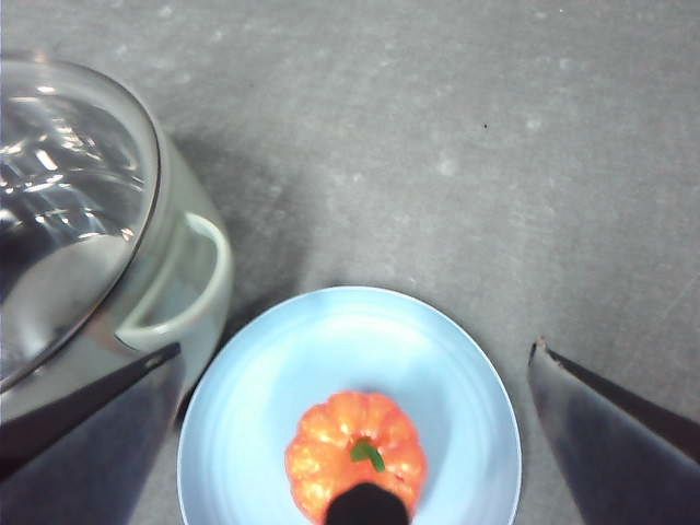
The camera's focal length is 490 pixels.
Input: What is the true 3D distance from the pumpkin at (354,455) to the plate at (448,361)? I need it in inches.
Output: About 4.0 inches
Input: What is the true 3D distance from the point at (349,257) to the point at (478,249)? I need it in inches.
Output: About 3.9 inches
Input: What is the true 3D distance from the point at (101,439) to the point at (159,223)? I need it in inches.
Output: About 6.6 inches
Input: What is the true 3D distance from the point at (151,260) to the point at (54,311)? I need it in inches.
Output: About 7.0 inches
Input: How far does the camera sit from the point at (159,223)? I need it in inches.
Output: About 9.6 inches
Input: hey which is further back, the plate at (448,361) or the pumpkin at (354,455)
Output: The plate
